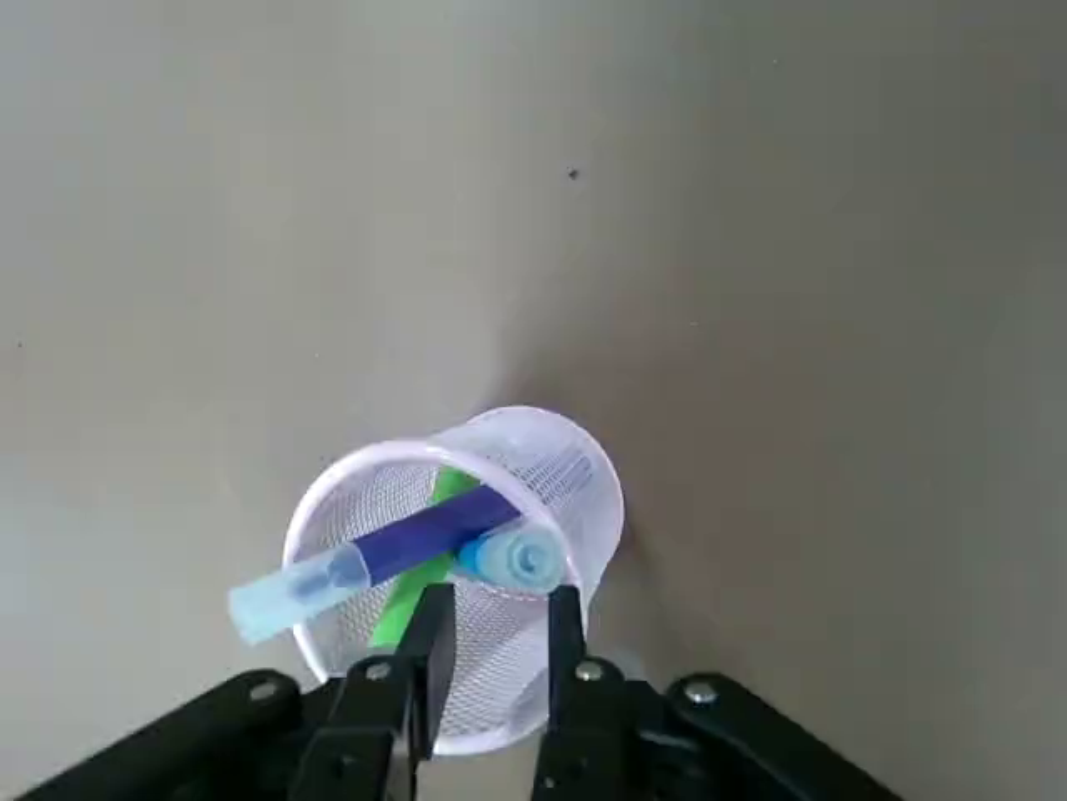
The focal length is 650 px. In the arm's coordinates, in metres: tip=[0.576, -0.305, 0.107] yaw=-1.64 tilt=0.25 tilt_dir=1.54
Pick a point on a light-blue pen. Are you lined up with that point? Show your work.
Light-blue pen: pixel (519, 559)
Going straight down, the gripper lands at: (531, 578)
Offset right in the image ~ -0.005 m
Offset up in the image ~ 0.003 m
Image right, in the arm's axes = (cos(yaw), sin(yaw)) = (cos(-1.64), sin(-1.64)) = (-0.069, -0.998)
Image up, in the arm's axes = (-sin(yaw), cos(yaw)) = (0.998, -0.069)
Move = offset right * image right + offset up * image up = -0.005 * (-0.069, -0.998) + 0.003 * (0.998, -0.069) = (0.003, 0.005) m
New position = tip + move = (0.576, -0.305) + (0.003, 0.005) = (0.579, -0.300) m
Distance to move = sqrt(0.003**2 + 0.005**2) = 0.006 m
Lined up (within 0.02 m)? 0.006 < 0.02, so yes
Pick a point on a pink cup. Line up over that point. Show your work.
Pink cup: pixel (566, 456)
Going straight down, the gripper lands at: (531, 578)
Offset right in the image ~ -0.001 m
Offset up in the image ~ 0.025 m
Image right, in the arm's axes = (cos(yaw), sin(yaw)) = (cos(-1.64), sin(-1.64)) = (-0.069, -0.998)
Image up, in the arm's axes = (-sin(yaw), cos(yaw)) = (0.998, -0.069)
Move = offset right * image right + offset up * image up = -0.001 * (-0.069, -0.998) + 0.025 * (0.998, -0.069) = (0.025, -0.001) m
New position = tip + move = (0.576, -0.305) + (0.025, -0.001) = (0.601, -0.306) m
Distance to move = sqrt(0.025**2 + (-0.001)**2) = 0.025 m
Lined up before the move (within 0.02 m)? 0.025 >= 0.02, so no
